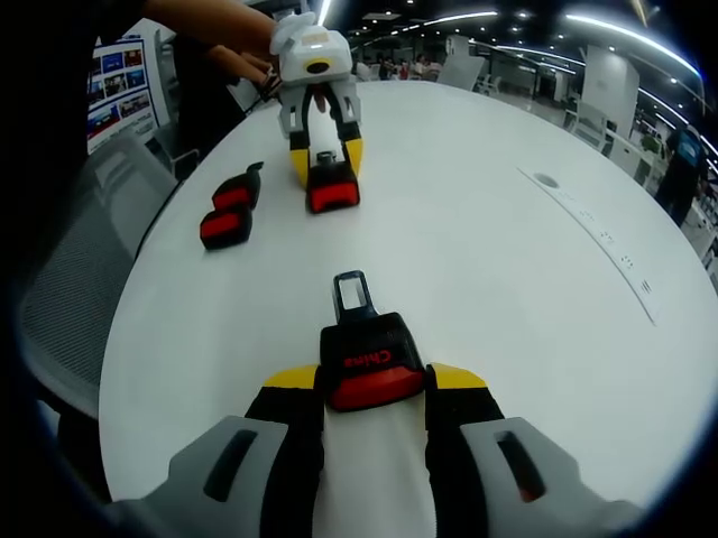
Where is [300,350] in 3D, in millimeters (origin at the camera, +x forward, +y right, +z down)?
(137, -41, 53)

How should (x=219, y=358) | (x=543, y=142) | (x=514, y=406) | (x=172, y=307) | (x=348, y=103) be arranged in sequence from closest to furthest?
(x=514, y=406) < (x=219, y=358) < (x=172, y=307) < (x=348, y=103) < (x=543, y=142)

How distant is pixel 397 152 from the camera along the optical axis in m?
0.32

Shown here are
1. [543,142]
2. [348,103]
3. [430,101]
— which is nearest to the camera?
[348,103]

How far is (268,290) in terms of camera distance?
16.9cm

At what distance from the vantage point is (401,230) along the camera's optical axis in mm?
204

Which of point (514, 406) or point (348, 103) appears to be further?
point (348, 103)

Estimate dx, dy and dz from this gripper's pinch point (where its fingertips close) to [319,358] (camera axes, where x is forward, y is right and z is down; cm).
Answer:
(0.7, -3.2, -0.6)

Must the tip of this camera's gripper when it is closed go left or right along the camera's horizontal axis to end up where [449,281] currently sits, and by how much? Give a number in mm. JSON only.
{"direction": "right", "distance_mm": 55}

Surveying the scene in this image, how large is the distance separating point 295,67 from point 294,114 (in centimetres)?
6.4

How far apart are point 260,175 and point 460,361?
1.140 ft

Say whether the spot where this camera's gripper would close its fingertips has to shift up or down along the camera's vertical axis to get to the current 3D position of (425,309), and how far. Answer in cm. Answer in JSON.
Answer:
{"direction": "up", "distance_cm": 3.3}

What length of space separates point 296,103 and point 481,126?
0.45m

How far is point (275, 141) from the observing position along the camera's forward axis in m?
0.43

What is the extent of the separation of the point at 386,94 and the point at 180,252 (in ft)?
3.09

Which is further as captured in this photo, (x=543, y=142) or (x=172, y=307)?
(x=543, y=142)

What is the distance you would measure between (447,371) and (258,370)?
0.362 ft

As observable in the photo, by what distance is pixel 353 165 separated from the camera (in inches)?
10.21

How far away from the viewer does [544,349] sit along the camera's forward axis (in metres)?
0.12

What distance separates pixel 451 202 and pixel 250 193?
21.7cm

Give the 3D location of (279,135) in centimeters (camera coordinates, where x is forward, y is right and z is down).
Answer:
(46.9, -20.2, -30.5)

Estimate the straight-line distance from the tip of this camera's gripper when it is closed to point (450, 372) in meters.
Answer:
0.05

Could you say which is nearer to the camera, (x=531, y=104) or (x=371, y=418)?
(x=371, y=418)

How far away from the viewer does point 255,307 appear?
0.16 m

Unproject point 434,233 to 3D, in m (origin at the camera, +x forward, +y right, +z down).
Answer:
(0.198, 0.059, -0.027)

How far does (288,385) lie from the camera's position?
0.08 meters

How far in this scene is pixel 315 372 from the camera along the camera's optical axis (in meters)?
0.10
